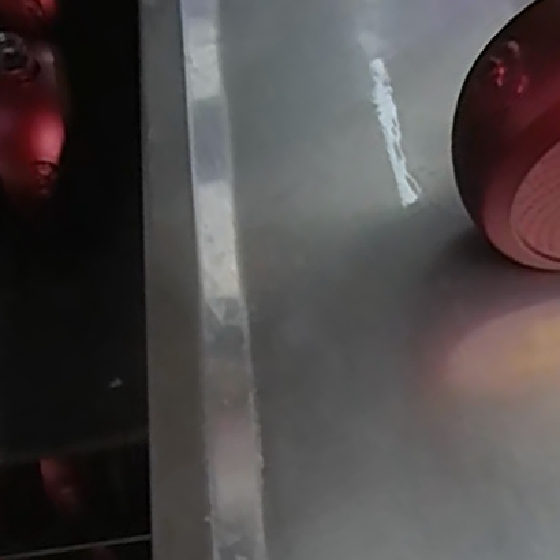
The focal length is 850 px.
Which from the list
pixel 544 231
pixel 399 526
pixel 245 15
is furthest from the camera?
pixel 245 15

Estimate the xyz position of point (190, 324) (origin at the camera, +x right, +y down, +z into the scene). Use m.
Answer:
(-0.039, 0.020, 0.371)

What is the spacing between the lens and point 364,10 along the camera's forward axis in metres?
0.534

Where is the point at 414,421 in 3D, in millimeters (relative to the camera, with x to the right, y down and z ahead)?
(59, 62, 364)

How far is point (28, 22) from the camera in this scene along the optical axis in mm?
677

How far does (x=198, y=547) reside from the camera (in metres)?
0.317

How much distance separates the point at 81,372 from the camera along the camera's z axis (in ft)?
1.986

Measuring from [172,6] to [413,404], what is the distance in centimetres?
26.3

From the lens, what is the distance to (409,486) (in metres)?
0.345

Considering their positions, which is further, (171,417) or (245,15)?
(245,15)

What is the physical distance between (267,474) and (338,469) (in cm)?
3.0

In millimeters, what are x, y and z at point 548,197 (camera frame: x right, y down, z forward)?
(111, -34, 352)

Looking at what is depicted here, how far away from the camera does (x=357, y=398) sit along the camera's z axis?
37.0 cm

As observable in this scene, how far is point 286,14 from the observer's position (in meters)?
0.517

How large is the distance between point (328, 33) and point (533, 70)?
0.226 meters

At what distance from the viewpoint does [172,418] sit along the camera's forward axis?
34.8 cm

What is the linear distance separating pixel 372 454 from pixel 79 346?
12.52 inches

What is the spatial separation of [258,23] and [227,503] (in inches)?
11.77

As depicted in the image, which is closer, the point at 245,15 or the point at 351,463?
the point at 351,463

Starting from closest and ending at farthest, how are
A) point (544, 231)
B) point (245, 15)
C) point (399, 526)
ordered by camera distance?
1. point (399, 526)
2. point (544, 231)
3. point (245, 15)

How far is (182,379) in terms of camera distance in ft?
1.178

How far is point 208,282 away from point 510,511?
16.3 centimetres
